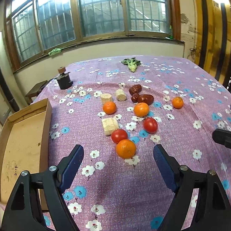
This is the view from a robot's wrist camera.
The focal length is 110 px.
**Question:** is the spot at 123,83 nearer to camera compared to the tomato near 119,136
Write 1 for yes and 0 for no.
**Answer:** 0

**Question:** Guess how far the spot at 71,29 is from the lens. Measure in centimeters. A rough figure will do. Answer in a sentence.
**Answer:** The distance from the camera to the spot at 71,29 is 113 centimeters.

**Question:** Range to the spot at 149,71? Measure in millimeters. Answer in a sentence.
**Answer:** The spot at 149,71 lies at roughly 452 millimeters from the camera.

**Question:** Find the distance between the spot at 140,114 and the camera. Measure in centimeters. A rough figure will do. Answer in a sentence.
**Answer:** Looking through the camera, the spot at 140,114 is about 25 centimeters away.

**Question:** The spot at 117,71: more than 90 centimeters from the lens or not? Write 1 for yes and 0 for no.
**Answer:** 0

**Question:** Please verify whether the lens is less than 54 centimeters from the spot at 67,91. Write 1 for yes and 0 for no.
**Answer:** 1

